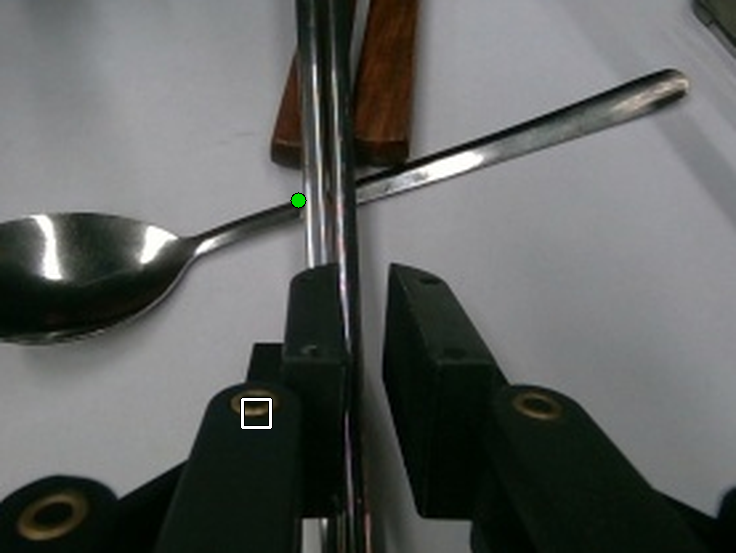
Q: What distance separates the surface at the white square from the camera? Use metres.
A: 0.063 m
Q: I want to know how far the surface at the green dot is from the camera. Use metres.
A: 0.143 m
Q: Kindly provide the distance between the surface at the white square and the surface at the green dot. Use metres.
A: 0.087 m
